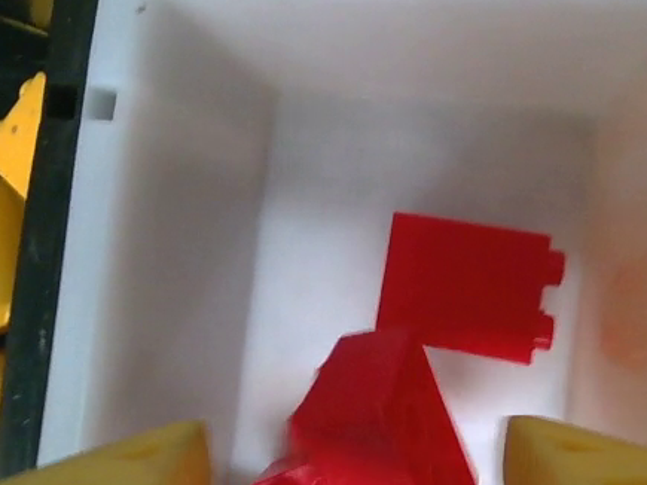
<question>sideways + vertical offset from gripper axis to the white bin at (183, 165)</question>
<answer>Left: 3.8 centimeters, up: 2.8 centimeters</answer>
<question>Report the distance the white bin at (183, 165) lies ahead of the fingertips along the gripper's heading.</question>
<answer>Around 5.5 centimeters</answer>
